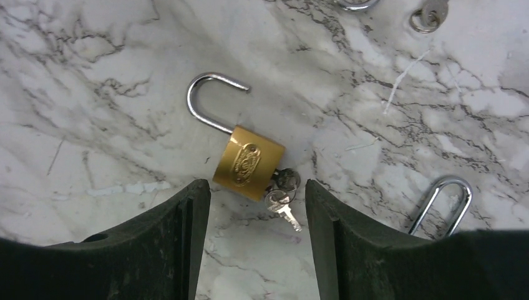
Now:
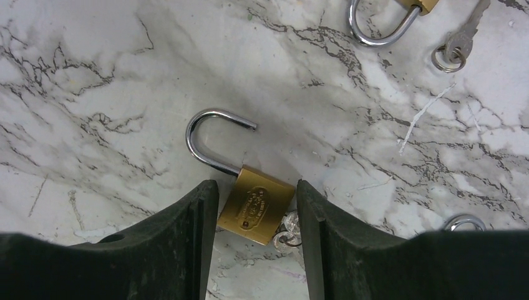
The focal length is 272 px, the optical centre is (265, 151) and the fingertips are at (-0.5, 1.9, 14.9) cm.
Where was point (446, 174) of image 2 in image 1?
[430, 135]
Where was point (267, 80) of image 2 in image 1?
[259, 46]
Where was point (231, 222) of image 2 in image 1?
[225, 177]
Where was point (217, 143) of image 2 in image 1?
[214, 105]
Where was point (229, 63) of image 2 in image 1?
[225, 31]
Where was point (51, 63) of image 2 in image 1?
[71, 34]
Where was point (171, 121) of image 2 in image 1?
[173, 85]
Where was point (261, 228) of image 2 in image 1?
[253, 183]
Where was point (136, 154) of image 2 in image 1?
[142, 116]
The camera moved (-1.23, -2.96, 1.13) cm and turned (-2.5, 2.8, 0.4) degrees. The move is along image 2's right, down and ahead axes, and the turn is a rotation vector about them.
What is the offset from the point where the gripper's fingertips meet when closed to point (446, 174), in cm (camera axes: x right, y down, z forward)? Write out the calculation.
Same point in image 1: (430, 135)
Lens distortion: small
Corrected for the turn = (430, 135) rotated by (2.5, -2.8, -0.4) degrees = (413, 123)
Shift in y = 123 - 174 = -51 px
Pixels from centre = 123 - 151 = -28 px
Depth = (focal length * move down - pixels from centre * move ahead) / shift = (272 * (-2.96) - (-28) * 1.13) / (-51) = (-805.12 - (-31.64)) / (-51) = -773.48 / (-51) = 15.2 cm
Right of the camera ~ 10.3 cm
Down from the camera ~ 1.3 cm
Offset = (right, down, depth) - fingertips = (10.3, 1.3, 15.2) - (-0.5, 1.9, 14.9) = (10.8, -0.6, 0.3) cm
Would the fingertips close on that exact spot? no
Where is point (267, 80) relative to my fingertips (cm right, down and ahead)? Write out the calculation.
Same point in image 1: (259, 46)
Lens distortion: small
Corrected for the turn = (259, 46) rotated by (2.5, -2.8, -0.4) degrees = (245, 32)
Shift in y = 32 - 80 = -48 px
Pixels from centre = 32 - 151 = -119 px
Depth = (focal length * move down - pixels from centre * move ahead) / shift = (272 * (-2.96) - (-119) * 1.13) / (-48) = (-805.12 - (-134.47)) / (-48) = -670.65 / (-48) = 14.0 cm
Right of the camera = (x - centre x) * depth / focal length = (267 - 265) * 14.0 / 272 = 0.1 cm
Down from the camera = (y - centre y) * depth / focal length = (80 - 151) * 14.0 / 272 = -3.7 cm
Offset = (right, down, depth) - fingertips = (0.1, -3.7, 14.0) - (-0.5, 1.9, 14.9) = (0.6, -5.6, -0.9) cm
Would the fingertips close on that exact spot? no
